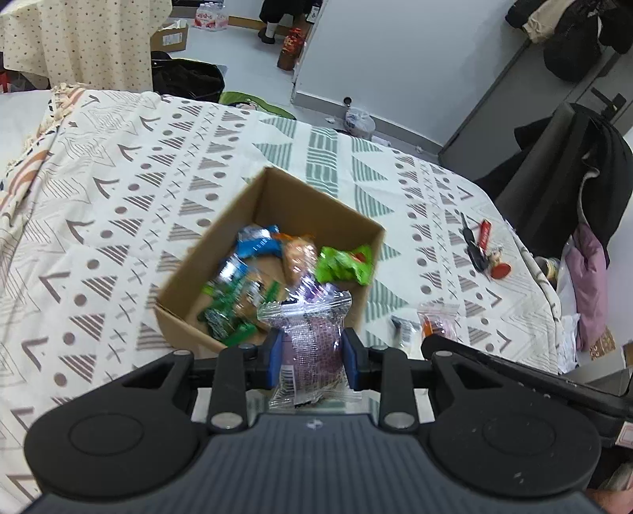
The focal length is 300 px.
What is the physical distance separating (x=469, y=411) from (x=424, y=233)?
46.6cm

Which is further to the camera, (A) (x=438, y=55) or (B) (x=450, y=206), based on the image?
(A) (x=438, y=55)

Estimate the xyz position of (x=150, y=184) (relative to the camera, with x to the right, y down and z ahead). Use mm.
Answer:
(-238, -115, 376)

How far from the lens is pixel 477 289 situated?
1.517 ft

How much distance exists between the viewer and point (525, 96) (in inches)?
37.46

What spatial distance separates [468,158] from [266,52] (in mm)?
1531

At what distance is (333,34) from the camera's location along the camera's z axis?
110.8cm

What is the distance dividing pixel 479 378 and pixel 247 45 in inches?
92.90

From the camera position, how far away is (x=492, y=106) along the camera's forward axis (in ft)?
3.893

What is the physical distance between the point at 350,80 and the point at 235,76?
0.663 meters

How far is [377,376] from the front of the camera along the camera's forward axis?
0.322ft

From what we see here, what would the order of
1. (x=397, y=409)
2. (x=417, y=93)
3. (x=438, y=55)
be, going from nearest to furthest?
(x=397, y=409)
(x=438, y=55)
(x=417, y=93)

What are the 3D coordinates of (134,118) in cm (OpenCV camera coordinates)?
(-32.7, -26.6, 42.1)

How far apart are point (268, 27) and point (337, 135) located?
1.966 meters

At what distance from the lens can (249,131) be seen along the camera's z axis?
0.488 metres

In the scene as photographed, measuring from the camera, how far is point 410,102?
138.4cm

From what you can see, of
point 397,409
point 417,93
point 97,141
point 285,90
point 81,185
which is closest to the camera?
point 397,409

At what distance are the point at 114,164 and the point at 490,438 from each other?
20.32 inches

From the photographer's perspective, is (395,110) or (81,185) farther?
(395,110)

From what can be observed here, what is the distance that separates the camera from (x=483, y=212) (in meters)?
0.579

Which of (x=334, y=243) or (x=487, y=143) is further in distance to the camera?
(x=487, y=143)

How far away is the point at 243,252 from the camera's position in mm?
336

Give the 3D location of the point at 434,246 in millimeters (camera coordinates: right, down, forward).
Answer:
(211, -28, 480)
